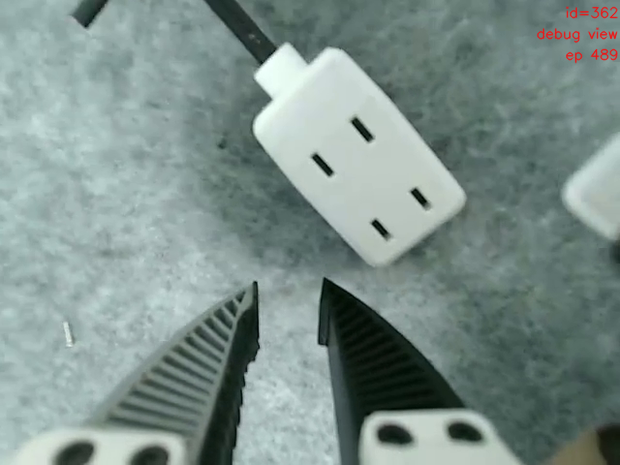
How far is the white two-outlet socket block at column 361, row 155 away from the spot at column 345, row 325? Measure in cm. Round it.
About 4 cm.

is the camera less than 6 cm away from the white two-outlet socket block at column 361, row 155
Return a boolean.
false

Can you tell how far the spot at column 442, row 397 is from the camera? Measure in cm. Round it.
About 9 cm from the camera.

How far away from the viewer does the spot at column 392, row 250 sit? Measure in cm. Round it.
It's roughly 10 cm from the lens.

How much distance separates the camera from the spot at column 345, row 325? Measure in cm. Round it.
It's 11 cm away.

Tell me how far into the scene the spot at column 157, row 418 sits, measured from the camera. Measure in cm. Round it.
The camera is 8 cm from the spot at column 157, row 418.

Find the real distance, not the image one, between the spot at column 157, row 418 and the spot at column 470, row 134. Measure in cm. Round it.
My estimate is 9 cm.

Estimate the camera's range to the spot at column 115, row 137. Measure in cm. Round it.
Depth: 11 cm.

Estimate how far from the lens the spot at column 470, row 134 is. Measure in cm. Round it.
Maybe 10 cm.

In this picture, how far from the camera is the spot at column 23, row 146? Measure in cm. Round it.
I'd estimate 11 cm.

